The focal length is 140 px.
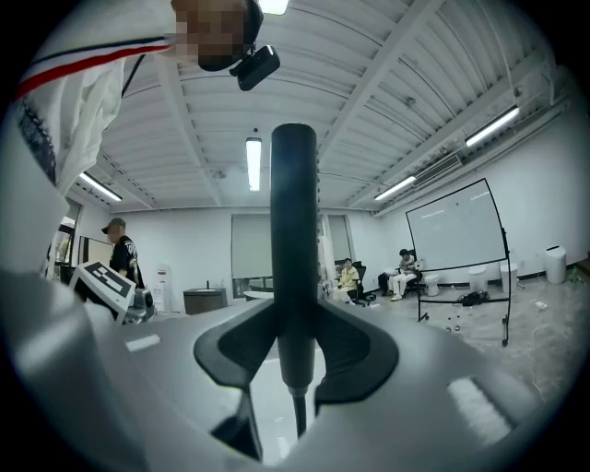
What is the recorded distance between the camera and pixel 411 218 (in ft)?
5.425

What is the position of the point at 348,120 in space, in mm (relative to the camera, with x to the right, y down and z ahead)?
(572, -1290, 1271)

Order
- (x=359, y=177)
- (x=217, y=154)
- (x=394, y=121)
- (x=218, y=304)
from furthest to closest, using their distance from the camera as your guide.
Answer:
(x=359, y=177)
(x=218, y=304)
(x=217, y=154)
(x=394, y=121)

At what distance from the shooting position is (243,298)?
298.8 centimetres

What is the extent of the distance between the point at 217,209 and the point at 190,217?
0.702m

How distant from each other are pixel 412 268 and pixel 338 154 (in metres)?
2.934

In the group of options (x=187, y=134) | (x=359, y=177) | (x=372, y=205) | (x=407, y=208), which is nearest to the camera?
(x=187, y=134)

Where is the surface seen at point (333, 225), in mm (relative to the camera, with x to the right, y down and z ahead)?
(1030, -234, 4060)

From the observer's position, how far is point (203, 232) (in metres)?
2.942

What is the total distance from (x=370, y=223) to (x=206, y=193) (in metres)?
4.697

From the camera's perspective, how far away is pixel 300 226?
7.8cm

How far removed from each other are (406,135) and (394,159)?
2.116 feet

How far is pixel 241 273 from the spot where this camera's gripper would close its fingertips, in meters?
3.418

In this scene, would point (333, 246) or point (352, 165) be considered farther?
point (333, 246)

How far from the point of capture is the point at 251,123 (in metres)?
1.388

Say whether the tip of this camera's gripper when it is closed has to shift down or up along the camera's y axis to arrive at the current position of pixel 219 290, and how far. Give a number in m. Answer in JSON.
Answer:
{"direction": "down", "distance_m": 1.049}

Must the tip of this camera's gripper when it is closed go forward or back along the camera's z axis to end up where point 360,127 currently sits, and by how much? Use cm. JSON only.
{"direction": "forward", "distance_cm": 144.6}

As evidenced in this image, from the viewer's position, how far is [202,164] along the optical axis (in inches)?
67.15

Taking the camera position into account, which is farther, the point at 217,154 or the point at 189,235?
the point at 189,235

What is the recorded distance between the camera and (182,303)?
2.377 metres

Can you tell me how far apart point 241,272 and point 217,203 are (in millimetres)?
1709

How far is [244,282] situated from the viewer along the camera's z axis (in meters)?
3.088

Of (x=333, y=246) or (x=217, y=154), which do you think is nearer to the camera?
(x=217, y=154)

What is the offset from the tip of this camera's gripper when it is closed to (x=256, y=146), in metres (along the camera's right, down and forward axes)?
(-0.476, -1.055, 1.298)

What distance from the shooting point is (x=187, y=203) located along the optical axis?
277.9 cm

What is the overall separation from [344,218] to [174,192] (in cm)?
457.4

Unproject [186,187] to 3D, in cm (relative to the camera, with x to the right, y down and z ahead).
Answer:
(-234.1, -95.5, 235.5)
